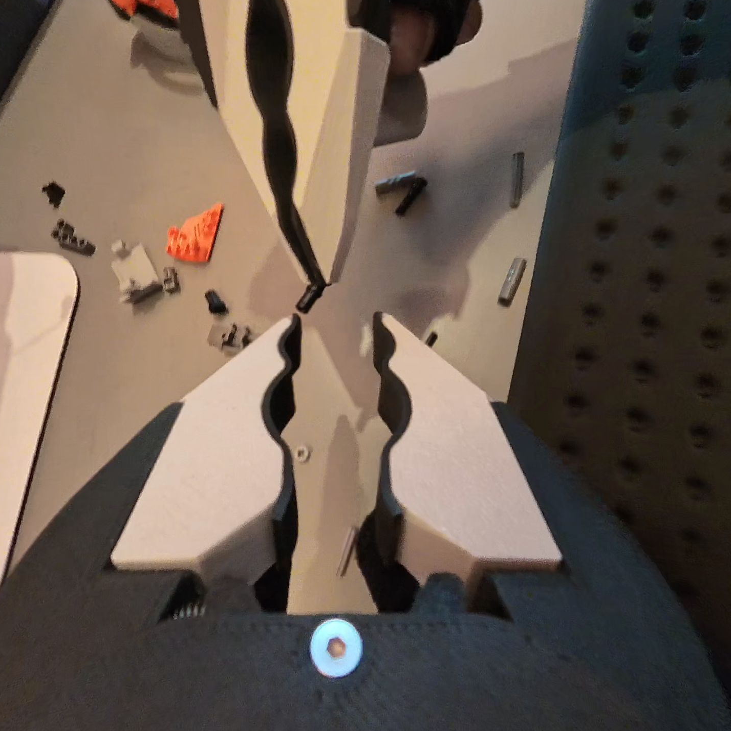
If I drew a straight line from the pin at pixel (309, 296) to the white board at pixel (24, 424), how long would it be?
230 mm
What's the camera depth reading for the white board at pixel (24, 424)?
243 mm
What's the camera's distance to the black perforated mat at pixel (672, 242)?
199 mm
